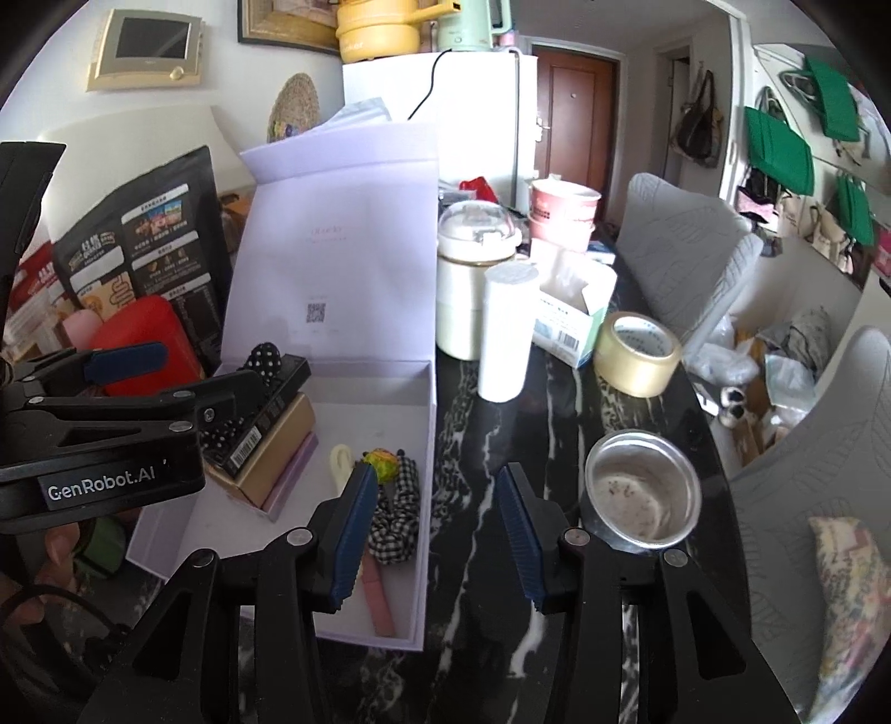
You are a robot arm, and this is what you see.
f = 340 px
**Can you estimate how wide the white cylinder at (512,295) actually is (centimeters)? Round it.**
5 centimeters

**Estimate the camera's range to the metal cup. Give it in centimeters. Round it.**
25 centimeters

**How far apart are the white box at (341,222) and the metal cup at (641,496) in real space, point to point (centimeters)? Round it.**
39 centimeters

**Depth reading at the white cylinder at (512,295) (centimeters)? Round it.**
26 centimeters

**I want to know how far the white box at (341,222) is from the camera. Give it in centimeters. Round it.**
31 centimeters

